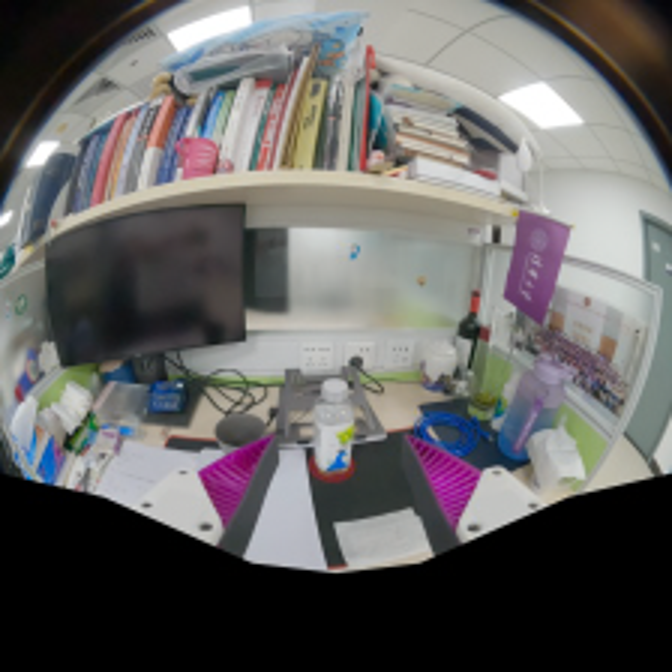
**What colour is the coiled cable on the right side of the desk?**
Blue

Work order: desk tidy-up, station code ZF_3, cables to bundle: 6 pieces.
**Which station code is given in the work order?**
ZF_3

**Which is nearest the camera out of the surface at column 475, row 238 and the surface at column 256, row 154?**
surface at column 256, row 154

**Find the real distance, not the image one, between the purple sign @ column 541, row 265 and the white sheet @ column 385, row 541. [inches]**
21.0

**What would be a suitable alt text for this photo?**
A fisheye view of a cluttered office desk with a shelf of books above it and a gripper reaching in.

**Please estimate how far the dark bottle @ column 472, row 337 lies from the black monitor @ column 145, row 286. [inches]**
32.3

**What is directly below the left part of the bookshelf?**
A dark monitor

